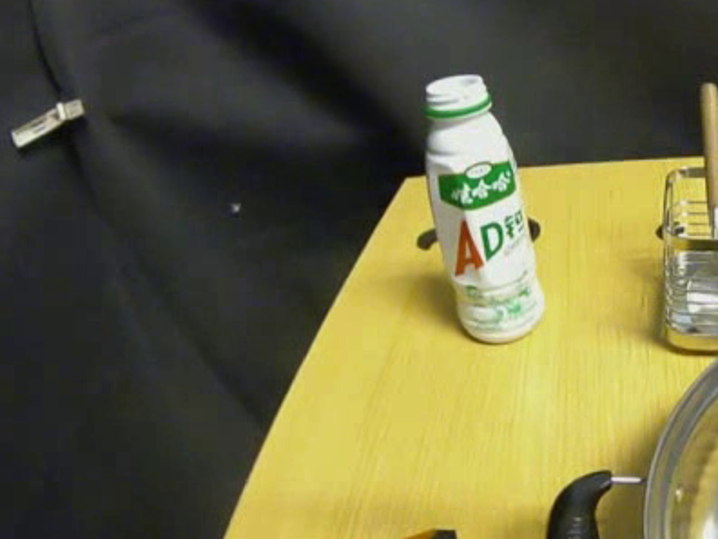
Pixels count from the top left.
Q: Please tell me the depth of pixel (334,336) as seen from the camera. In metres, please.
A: About 0.435 metres
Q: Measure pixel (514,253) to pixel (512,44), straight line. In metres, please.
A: About 0.387 metres
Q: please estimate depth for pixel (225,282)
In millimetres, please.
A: About 782 millimetres
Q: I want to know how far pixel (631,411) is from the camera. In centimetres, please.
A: About 29.8 centimetres
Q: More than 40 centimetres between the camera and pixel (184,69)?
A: Yes
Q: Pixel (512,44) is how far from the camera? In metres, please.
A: About 0.604 metres
